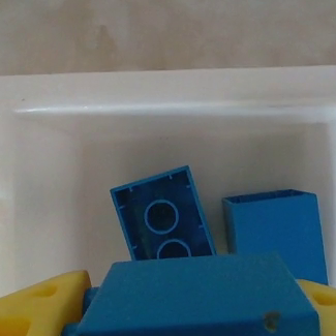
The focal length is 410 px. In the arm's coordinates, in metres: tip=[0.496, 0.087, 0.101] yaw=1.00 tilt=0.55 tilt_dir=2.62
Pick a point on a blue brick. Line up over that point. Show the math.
Blue brick: at (198, 322)
Spot straight below the gripper: (184, 298)
Error right in the picture ≈ 0.003 m
Error up in the picture ≈ 0.004 m
Picture right, in the arm's axes = (cos(yaw), sin(yaw)) = (cos(1.00), sin(1.00)) = (0.540, 0.841)
Picture up, in the arm's axes = (-sin(yaw), cos(yaw)) = (-0.841, 0.540)
Move = error right × picture right + error up × picture up = 0.003 × (0.540, 0.841) + 0.004 × (-0.841, 0.540) = (-0.002, 0.005) m
Goal = tip + move = (0.496, 0.087) + (-0.002, 0.005) = (0.494, 0.092) m
Distance to move = √((-0.002)² + 0.005²) = 0.005 m
Lined up to begin with (within 0.02 m)? 0.005 < 0.02, so yes
